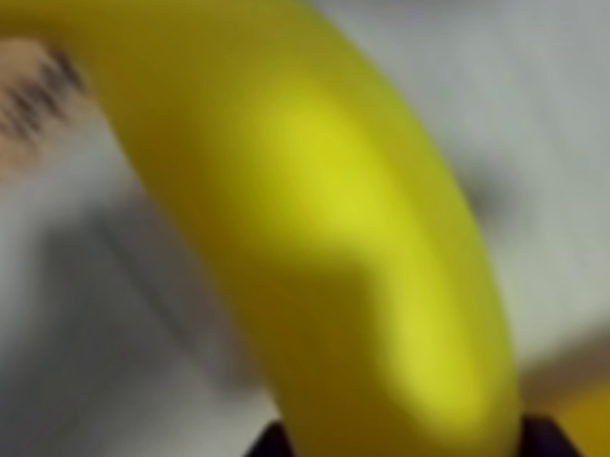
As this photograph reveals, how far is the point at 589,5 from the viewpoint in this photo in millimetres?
312

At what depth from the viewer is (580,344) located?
1.095 feet

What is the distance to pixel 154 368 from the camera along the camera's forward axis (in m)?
0.305

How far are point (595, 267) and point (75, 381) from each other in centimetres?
20.8

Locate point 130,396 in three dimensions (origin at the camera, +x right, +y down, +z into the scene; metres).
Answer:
(-0.065, 0.061, 0.306)

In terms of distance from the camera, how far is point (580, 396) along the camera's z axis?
330 millimetres

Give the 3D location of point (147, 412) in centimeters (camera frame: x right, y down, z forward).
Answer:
(-5.9, 6.7, 30.7)

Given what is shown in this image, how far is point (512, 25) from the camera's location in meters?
0.309

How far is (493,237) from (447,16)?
0.086m

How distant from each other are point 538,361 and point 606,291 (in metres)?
0.040

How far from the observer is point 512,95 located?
313mm

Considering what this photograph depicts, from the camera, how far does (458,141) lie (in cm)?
31.2

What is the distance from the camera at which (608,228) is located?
328 mm

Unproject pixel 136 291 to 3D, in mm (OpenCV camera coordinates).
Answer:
(-60, 22, 300)

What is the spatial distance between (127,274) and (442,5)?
0.150 meters

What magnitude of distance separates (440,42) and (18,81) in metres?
0.151

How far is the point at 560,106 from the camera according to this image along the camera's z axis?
31.7 centimetres
